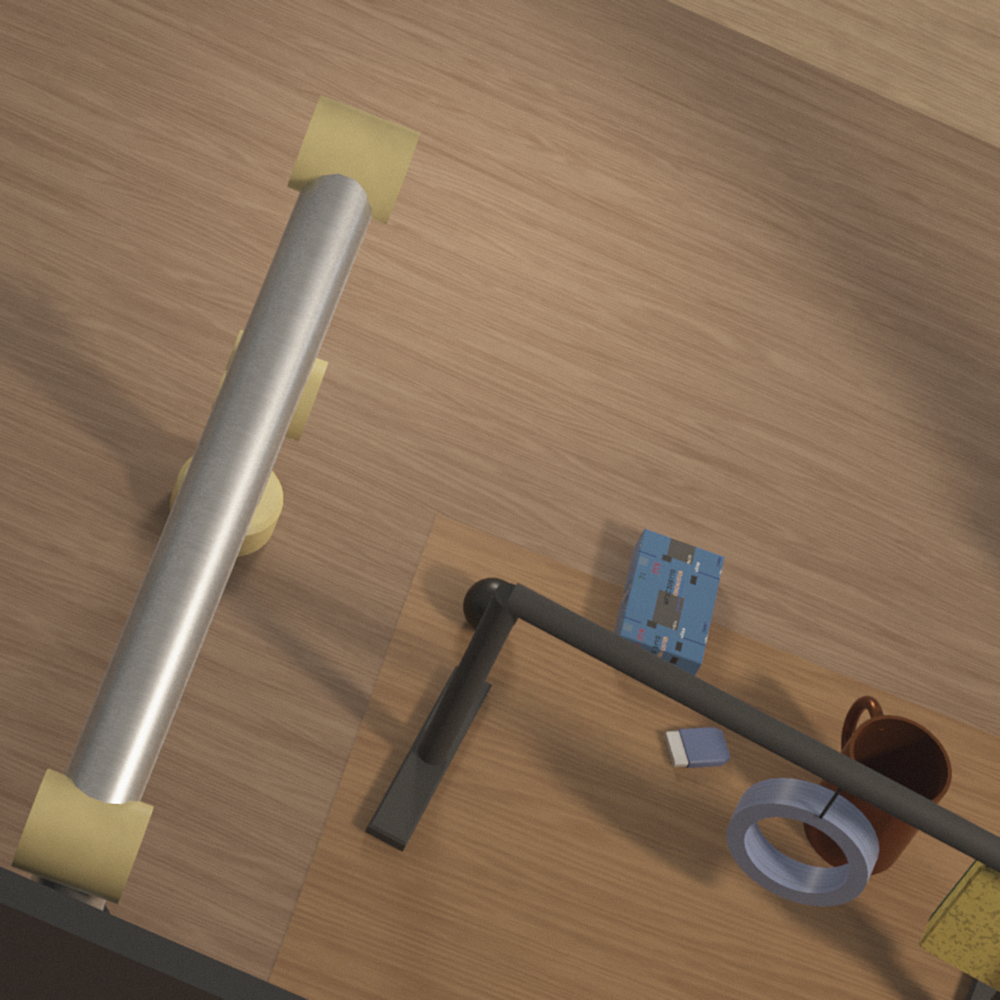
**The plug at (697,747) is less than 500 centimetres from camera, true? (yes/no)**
Yes

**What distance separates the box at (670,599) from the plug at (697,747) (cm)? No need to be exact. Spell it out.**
Twelve centimetres

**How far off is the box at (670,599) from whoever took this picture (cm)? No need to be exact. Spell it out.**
Two hundred fifty-one centimetres

